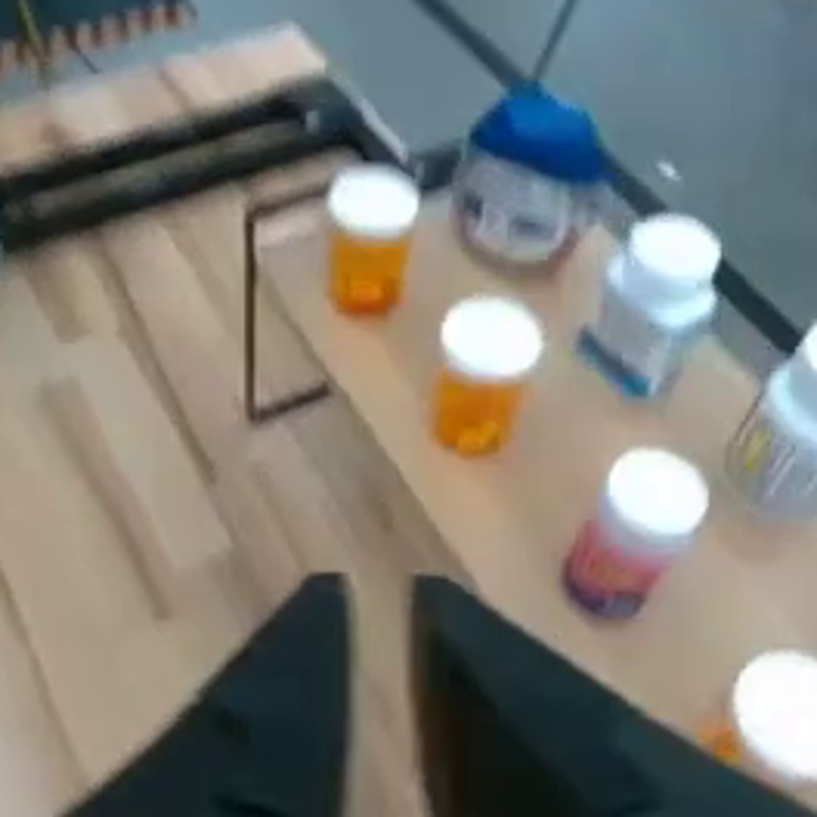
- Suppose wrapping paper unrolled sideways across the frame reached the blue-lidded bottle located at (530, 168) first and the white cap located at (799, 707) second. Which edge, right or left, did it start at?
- left
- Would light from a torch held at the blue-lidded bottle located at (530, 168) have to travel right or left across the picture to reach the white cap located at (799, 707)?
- right
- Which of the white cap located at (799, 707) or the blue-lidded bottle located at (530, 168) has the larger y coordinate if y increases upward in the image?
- the blue-lidded bottle
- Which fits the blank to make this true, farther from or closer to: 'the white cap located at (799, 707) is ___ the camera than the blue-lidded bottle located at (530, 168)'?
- closer to
